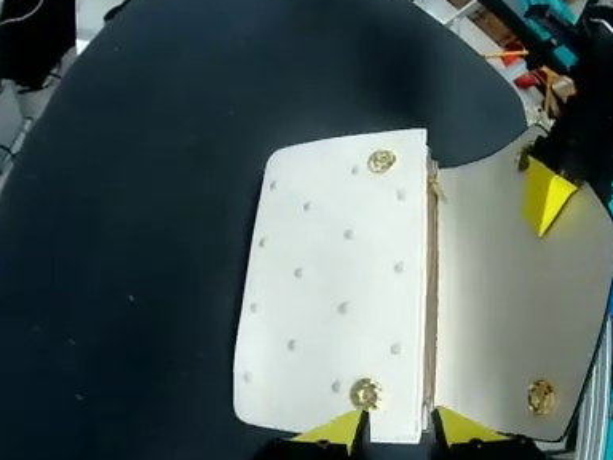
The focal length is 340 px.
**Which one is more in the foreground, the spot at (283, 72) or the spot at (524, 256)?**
I'd say the spot at (524, 256).

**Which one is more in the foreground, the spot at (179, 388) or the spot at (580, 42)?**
I'd say the spot at (580, 42).

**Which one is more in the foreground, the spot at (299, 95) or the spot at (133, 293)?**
I'd say the spot at (133, 293).

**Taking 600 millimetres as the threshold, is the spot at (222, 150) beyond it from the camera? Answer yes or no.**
No.

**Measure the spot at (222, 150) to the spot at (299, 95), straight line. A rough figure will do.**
Best guess: 111 millimetres.

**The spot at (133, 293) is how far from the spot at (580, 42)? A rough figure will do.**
319 millimetres or so.

